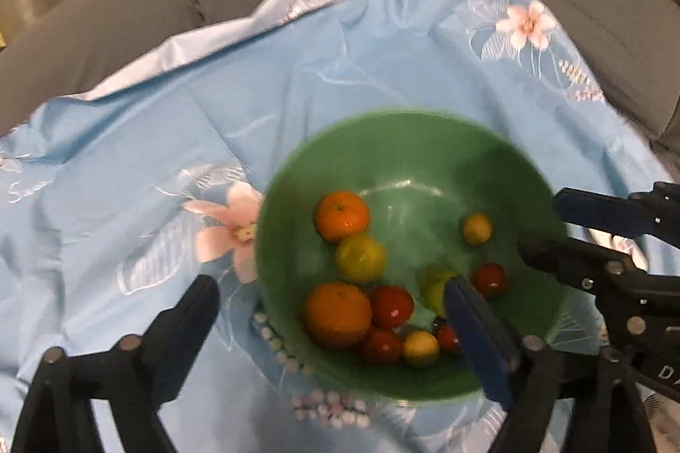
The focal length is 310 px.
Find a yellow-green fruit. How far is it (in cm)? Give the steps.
Position in the image: (360, 258)
Edge pixels: (347, 236), (374, 280)
Size in the image = √((374 − 347)² + (280 − 236)²) = 52 px
Real size ≈ 3.8 cm
Depth = focal length × real size ÷ size in the image = 310 × 3.8 ÷ 52 = 22.7 cm
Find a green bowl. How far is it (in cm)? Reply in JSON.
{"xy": [415, 139], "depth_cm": 24.4}
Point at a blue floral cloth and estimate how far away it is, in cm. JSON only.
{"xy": [143, 149], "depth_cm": 32.6}
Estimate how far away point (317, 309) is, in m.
0.188
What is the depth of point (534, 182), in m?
0.194
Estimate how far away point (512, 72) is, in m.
0.415
